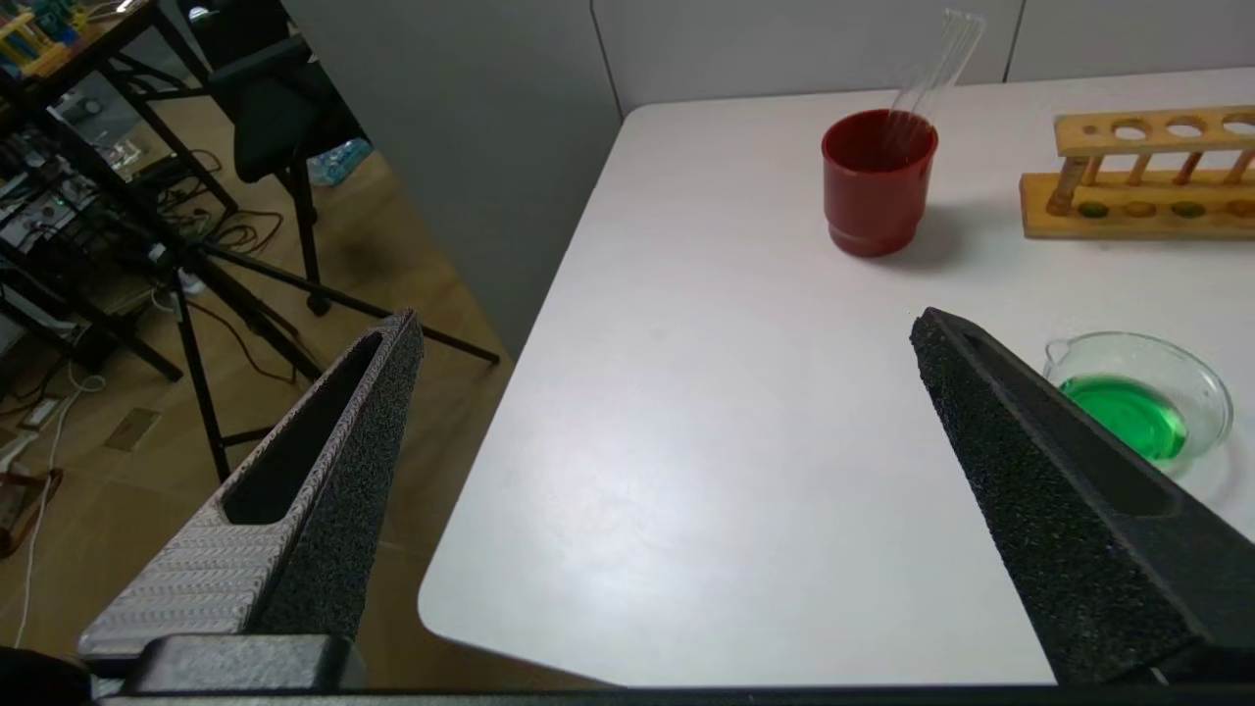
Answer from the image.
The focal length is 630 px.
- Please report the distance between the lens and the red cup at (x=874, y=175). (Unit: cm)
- 44.8 cm from the camera.
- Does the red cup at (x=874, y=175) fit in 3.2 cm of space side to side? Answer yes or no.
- no
